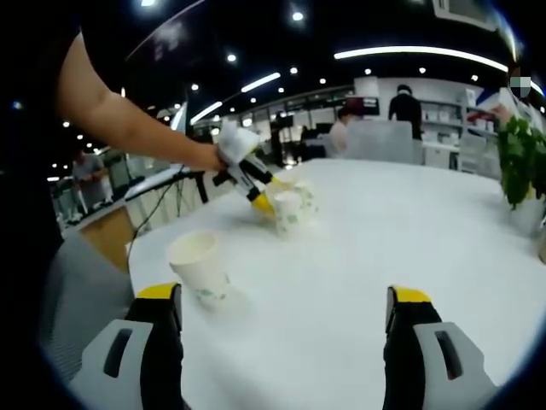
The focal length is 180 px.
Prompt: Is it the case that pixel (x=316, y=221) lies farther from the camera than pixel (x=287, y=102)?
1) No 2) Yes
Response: 1

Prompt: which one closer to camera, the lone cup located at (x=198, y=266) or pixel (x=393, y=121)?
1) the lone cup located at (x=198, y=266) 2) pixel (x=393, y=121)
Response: 1

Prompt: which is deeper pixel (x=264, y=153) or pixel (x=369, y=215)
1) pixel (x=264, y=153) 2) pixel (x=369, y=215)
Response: 1

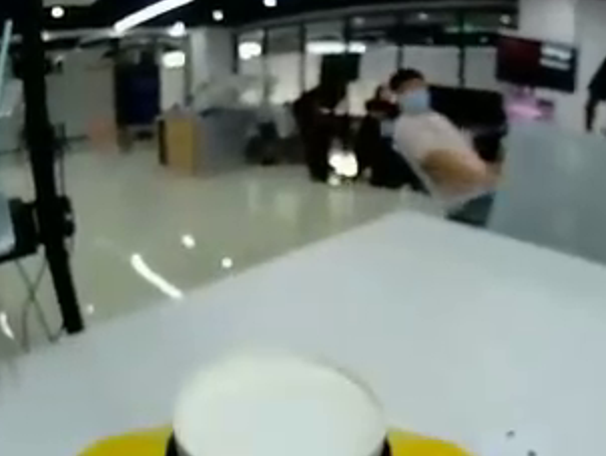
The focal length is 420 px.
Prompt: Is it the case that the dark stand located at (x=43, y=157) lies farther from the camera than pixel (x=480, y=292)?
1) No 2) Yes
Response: 1

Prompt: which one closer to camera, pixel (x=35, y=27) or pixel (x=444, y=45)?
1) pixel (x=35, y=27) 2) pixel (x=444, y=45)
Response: 1

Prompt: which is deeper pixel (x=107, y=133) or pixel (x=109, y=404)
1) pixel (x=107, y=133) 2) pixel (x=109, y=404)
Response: 1

